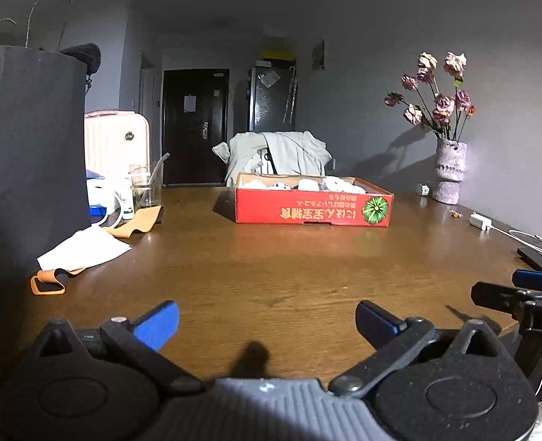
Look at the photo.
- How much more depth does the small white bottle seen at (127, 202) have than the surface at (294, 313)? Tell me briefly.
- Around 0.266 m deeper.
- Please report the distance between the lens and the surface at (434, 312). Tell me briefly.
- About 0.277 m.
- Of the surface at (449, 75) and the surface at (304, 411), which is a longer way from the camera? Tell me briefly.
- My answer is the surface at (449, 75).
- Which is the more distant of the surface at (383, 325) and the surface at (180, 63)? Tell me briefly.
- It would be the surface at (180, 63).
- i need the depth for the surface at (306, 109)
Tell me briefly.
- Estimated at 2.866 m.
